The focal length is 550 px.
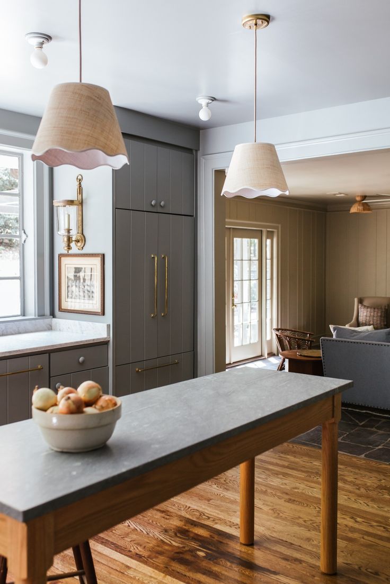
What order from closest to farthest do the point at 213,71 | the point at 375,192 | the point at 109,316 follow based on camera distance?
the point at 213,71
the point at 109,316
the point at 375,192

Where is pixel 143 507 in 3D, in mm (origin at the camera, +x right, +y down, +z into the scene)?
(-147, 614, 1575)

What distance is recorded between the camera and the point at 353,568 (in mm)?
2535

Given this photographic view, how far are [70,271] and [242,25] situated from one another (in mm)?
2461

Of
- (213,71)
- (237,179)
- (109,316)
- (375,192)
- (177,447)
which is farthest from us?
(375,192)

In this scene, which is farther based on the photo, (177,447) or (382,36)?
(382,36)

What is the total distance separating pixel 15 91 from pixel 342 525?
338 cm

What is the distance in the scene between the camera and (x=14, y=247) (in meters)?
4.51

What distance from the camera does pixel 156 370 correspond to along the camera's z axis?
461cm

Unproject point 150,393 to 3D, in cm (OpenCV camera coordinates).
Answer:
(-19, 43, 235)

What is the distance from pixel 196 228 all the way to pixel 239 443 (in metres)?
3.25

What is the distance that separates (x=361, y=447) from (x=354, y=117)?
254 cm

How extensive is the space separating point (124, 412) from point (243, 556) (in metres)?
1.12

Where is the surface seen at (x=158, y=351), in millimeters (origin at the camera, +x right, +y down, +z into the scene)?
(-304, 499, 4633)

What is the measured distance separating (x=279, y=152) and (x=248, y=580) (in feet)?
10.5

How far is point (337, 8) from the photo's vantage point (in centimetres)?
259

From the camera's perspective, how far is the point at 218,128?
484 centimetres

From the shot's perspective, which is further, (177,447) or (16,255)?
(16,255)

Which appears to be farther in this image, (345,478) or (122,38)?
(345,478)

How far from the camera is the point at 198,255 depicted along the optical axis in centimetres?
498

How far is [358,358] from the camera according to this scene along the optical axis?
211 inches

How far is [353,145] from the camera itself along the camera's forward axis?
409cm

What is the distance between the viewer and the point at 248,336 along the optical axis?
867 cm
